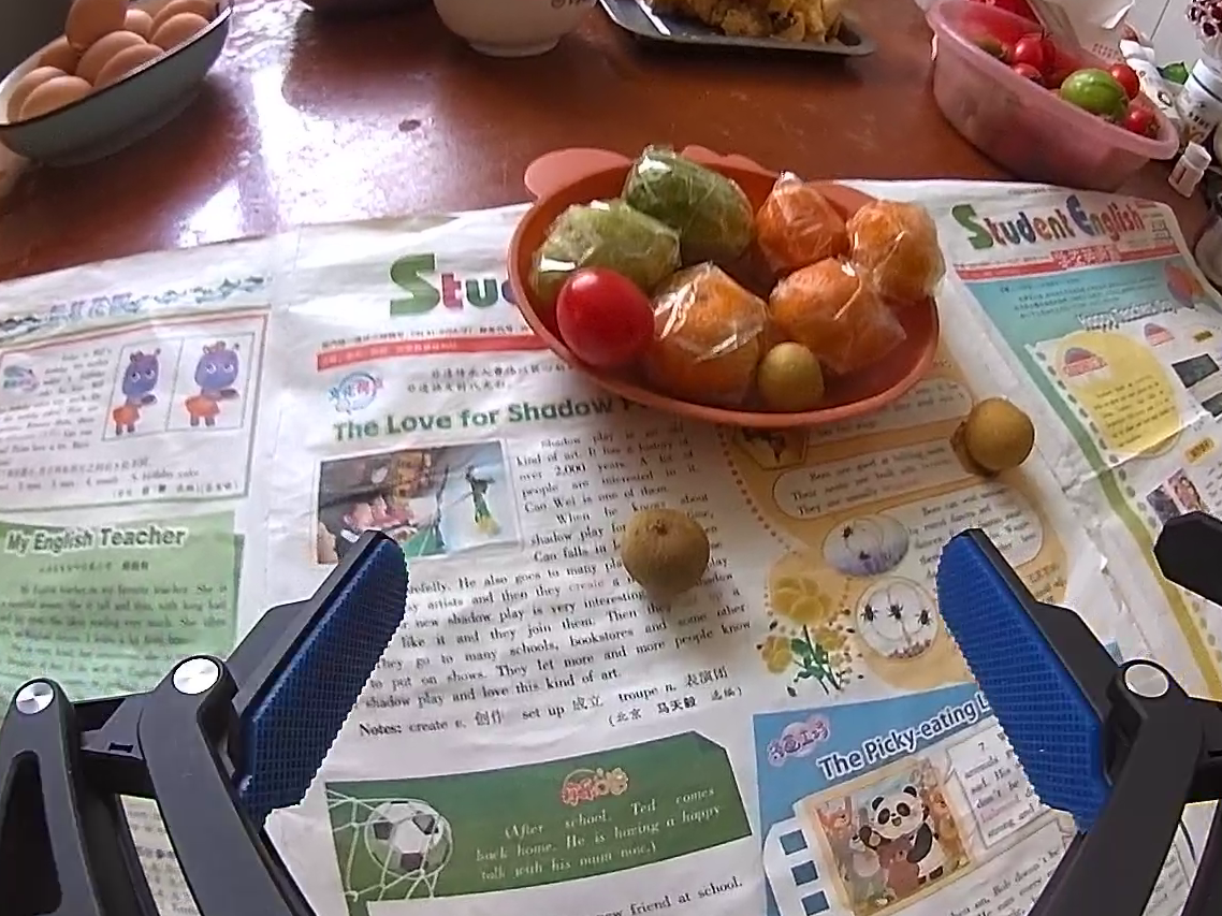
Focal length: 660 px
Q: With left and right reversed by mistake, which of the cherry tomato seen at 1030,49 or the red tomato seen at 606,321 would be picked as 'the one on the left'?
A: the cherry tomato
Q: To place a cup beside the green fruit seen at 1089,88 on the side away from the red tomato seen at 606,321, should it go left or right of the green fruit seen at 1089,88 in the image?
A: right
Q: Taking the top-left corner as the origin, which would have the minimum y pixel coordinate, the green fruit seen at 1089,88 or the red tomato seen at 606,321?
A: the green fruit
